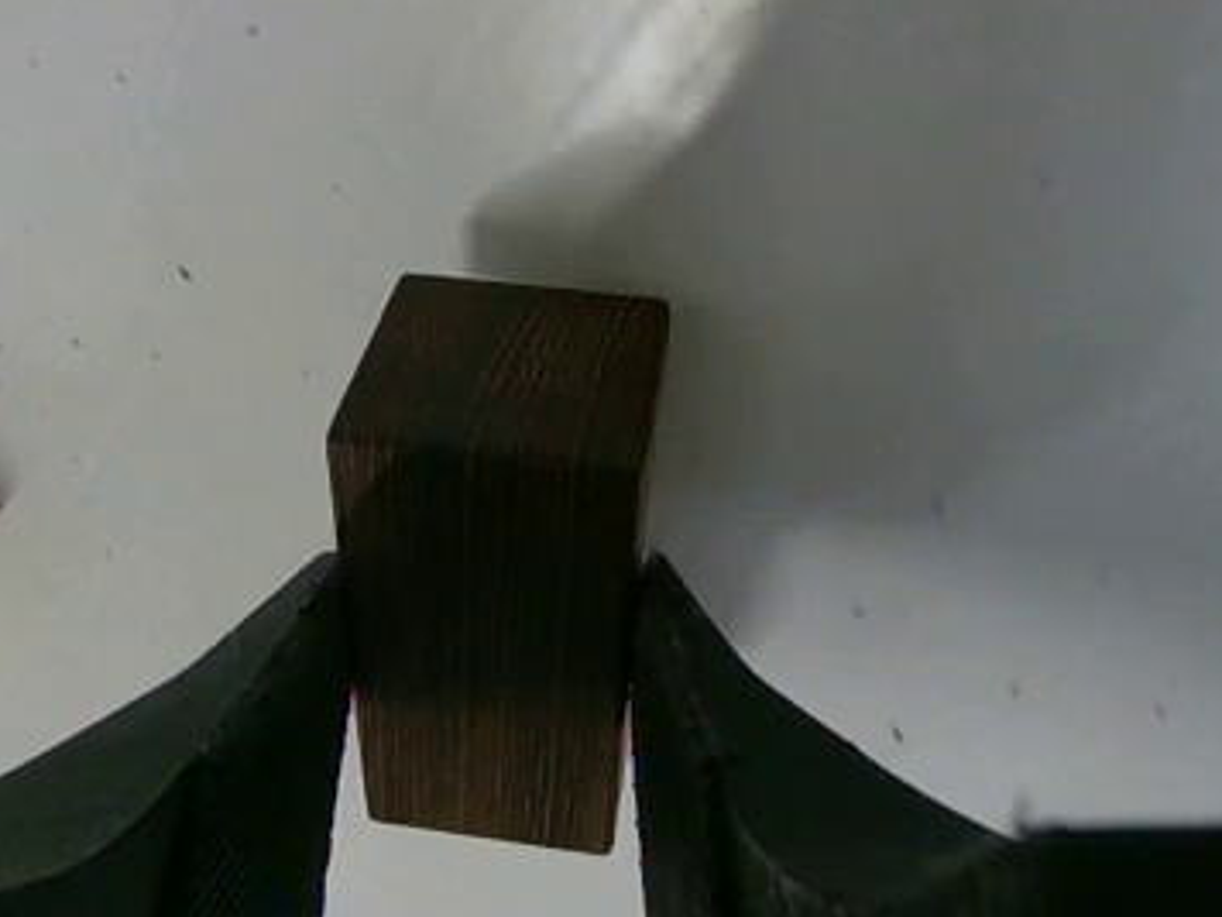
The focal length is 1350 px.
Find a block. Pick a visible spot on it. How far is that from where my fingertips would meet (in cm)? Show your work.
Where the fingertips would meet: at (490, 589), depth ≈ 14.9 cm
Block: at (496, 417), depth ≈ 12.7 cm
Ahead = object depth - fingertip depth = 12.7 - 14.9 = -2.2 cm
Right of the fingertips ≈ 0.1 cm
Down from the fingertips ≈ -1.9 cm
Total distance = sqrt(ahead^2 + right^2 + down^2) = sqrt((-2.2)^2 + 0.1^2 + (-1.9)^2) = 2.9 cm
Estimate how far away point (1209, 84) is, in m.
0.11
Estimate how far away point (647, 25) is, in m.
0.13
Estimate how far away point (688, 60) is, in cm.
13.1
